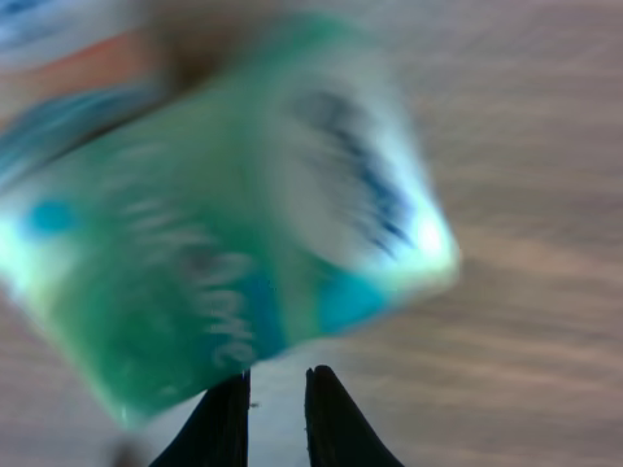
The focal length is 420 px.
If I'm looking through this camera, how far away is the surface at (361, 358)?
11.5 cm
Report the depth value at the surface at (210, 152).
9.2 cm
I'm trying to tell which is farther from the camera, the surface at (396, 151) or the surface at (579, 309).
the surface at (579, 309)
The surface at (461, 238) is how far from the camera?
10.7 cm
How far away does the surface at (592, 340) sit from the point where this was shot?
12.1 cm
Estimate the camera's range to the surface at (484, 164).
10.2 cm
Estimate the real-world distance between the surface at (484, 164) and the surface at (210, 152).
6.4 cm
